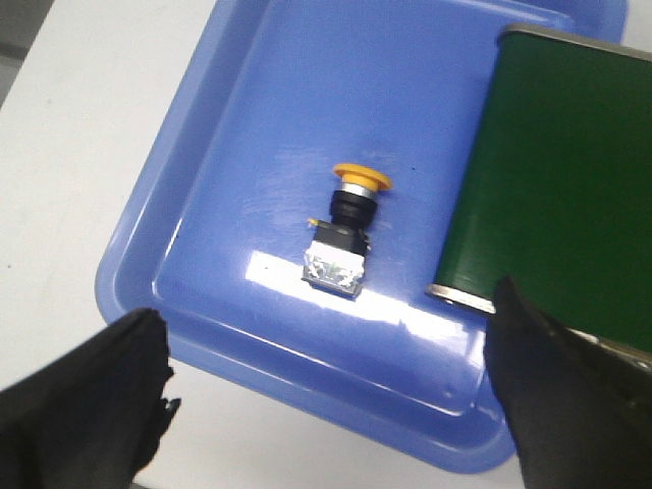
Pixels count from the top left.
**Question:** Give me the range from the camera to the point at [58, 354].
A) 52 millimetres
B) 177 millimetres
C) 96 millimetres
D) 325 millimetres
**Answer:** D

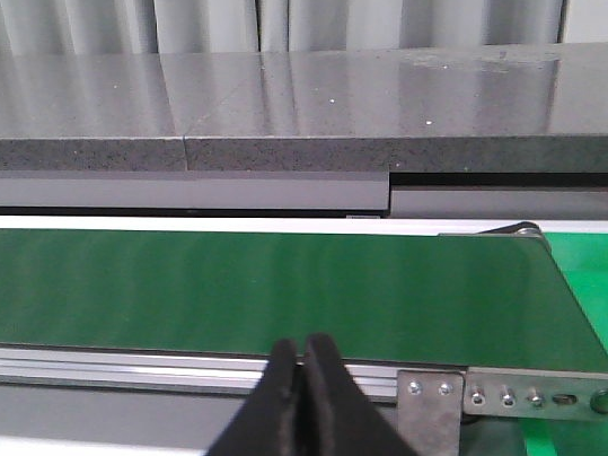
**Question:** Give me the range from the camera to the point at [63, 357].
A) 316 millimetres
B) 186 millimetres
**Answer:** A

